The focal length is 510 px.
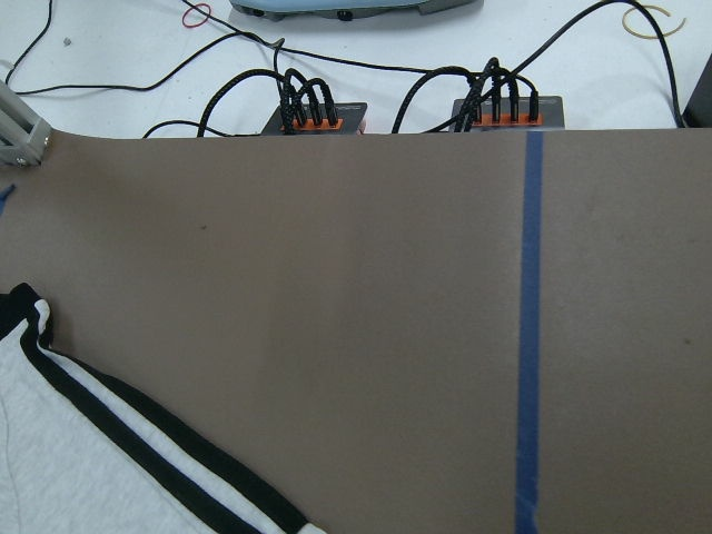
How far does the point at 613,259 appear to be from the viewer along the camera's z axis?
28.4 centimetres

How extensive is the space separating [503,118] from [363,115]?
0.127 m

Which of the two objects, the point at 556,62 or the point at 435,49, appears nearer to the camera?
the point at 556,62

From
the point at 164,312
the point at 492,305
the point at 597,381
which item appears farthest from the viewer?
the point at 164,312

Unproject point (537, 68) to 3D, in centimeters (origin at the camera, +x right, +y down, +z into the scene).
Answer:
(17.2, -18.8, 49.1)

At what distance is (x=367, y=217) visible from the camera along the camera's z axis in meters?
0.331

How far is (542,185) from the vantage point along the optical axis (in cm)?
31.4

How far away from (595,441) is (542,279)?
87mm

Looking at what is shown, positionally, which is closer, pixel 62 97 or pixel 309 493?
pixel 309 493

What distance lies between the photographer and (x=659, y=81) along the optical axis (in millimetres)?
455

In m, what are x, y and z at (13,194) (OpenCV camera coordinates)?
(-0.276, -0.057, 0.411)

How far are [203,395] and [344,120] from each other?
0.925 feet

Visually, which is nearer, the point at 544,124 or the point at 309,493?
the point at 309,493

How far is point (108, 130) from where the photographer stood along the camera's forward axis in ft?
1.917

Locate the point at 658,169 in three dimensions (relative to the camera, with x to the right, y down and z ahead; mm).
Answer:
(177, -56, 303)

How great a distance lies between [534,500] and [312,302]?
15.8cm

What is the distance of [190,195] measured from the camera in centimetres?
37.1

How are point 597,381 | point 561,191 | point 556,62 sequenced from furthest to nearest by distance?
point 556,62
point 561,191
point 597,381

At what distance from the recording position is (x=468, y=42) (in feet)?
1.723

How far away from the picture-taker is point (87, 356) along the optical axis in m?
0.330

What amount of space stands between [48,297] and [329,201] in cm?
20.8

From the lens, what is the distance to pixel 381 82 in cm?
52.6

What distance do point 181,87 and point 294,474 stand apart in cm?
47.9
